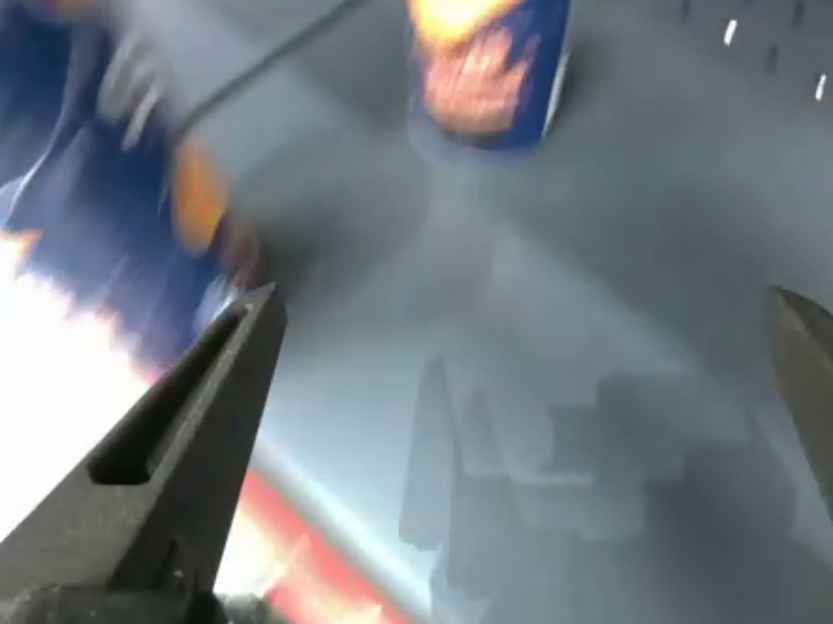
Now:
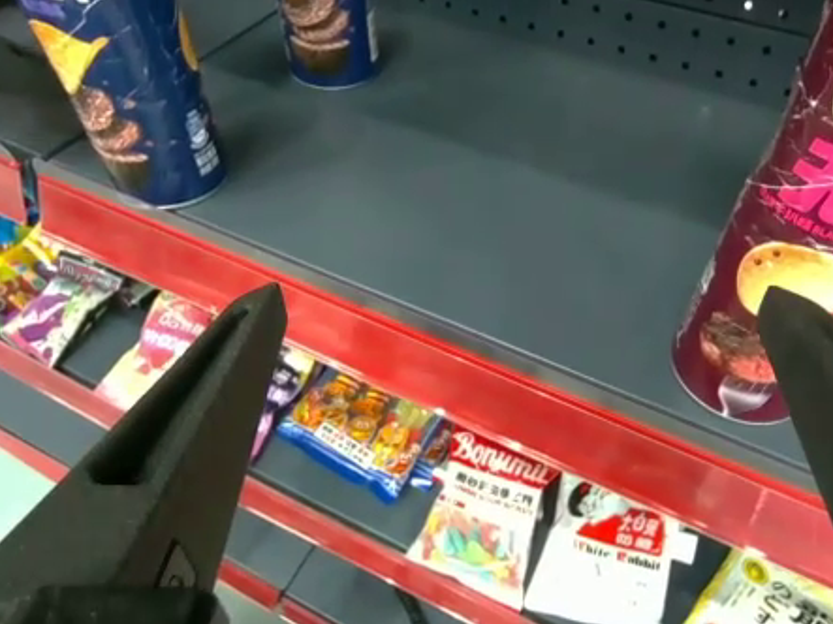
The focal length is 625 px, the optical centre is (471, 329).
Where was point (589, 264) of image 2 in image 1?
out of view
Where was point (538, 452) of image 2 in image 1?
out of view
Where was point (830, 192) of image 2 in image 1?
out of view
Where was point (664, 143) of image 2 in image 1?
out of view
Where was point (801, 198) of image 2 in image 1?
out of view
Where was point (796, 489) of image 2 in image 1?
out of view
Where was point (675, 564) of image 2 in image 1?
out of view
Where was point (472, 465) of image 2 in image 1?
hidden
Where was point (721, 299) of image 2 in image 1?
out of view
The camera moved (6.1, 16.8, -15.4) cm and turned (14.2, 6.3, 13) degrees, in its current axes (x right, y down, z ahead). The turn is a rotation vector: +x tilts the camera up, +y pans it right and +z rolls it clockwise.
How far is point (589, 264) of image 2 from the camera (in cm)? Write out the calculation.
In image 1: out of view, so can't triangulate
Depth ≈ 34.2 cm
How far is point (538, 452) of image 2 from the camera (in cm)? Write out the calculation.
In image 1: out of view, so can't triangulate
Depth ≈ 30.3 cm
